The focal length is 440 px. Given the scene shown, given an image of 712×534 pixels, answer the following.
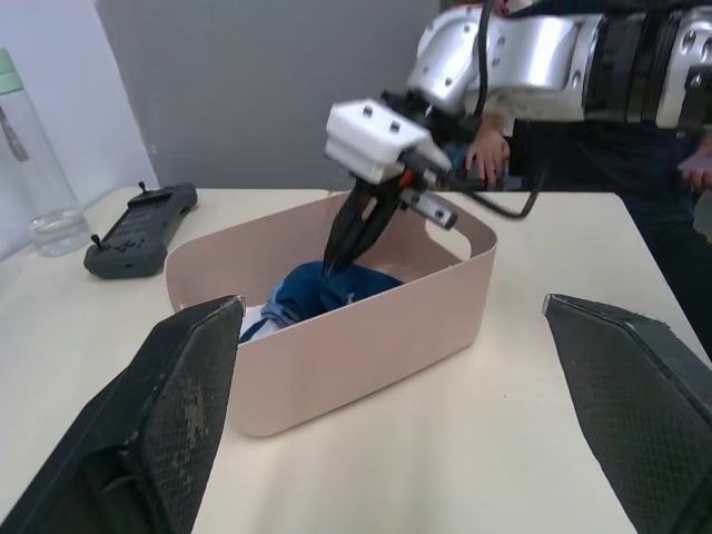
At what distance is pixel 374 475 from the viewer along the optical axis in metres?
0.277

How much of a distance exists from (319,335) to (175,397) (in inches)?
8.70

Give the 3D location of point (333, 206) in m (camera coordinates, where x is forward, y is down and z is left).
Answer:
(0.428, -0.055, 0.020)

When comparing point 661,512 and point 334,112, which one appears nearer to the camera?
point 661,512

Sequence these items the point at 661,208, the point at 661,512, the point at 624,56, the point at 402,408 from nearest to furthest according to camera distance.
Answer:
the point at 661,512 < the point at 624,56 < the point at 402,408 < the point at 661,208

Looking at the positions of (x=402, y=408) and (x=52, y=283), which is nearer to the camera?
(x=402, y=408)

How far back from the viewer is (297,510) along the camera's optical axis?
263mm

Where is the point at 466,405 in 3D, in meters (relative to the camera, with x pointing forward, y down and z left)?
(0.314, 0.102, -0.080)

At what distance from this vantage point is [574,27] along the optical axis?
25.2 centimetres

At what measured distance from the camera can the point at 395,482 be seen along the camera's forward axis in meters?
0.272

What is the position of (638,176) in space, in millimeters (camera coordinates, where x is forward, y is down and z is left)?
(927, -183, -603)

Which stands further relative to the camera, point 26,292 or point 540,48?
point 26,292

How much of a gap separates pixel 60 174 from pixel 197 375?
653mm

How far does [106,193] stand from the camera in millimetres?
760

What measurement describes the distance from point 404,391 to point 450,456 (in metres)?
0.062

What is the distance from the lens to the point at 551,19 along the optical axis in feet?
0.830

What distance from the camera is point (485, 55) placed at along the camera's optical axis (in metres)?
0.264

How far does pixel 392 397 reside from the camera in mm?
329

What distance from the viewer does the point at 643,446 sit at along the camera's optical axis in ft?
0.224

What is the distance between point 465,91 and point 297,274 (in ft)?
0.587

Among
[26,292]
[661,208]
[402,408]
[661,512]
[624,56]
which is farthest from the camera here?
[661,208]

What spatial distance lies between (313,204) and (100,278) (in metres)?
0.301

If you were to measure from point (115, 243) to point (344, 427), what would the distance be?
1.278ft
